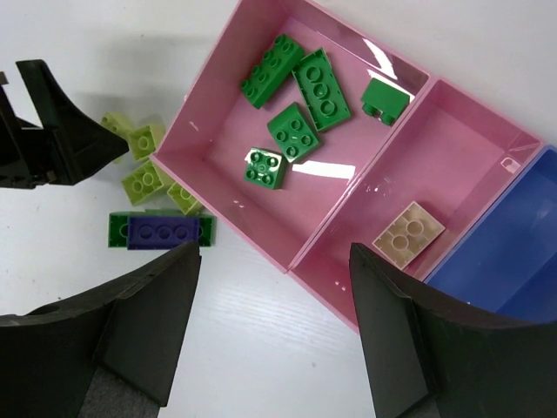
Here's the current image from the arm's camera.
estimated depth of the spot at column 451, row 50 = 26.9 cm
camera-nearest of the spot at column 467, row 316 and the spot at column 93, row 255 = the spot at column 467, row 316
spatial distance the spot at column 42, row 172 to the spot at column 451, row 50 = 35.7 cm
